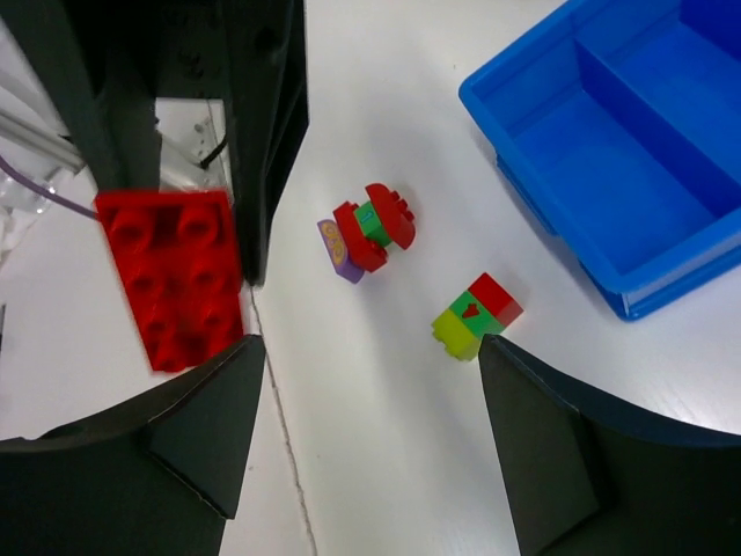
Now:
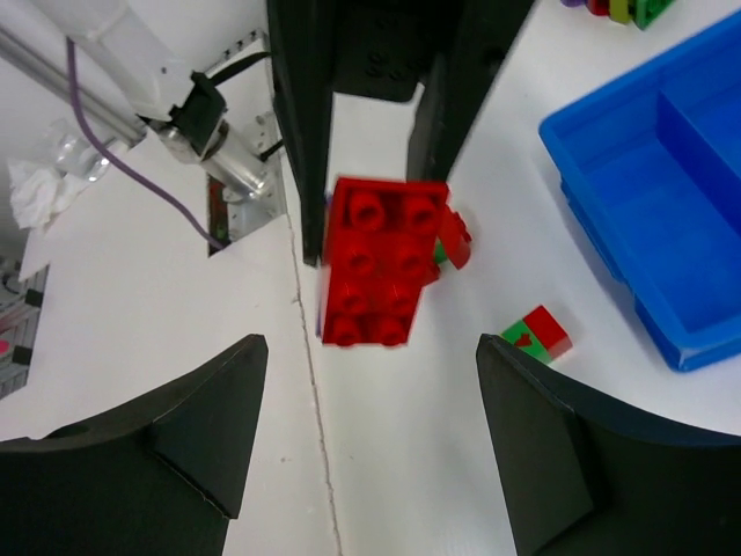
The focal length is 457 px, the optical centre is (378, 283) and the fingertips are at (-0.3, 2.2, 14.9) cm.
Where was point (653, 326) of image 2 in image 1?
[592, 276]
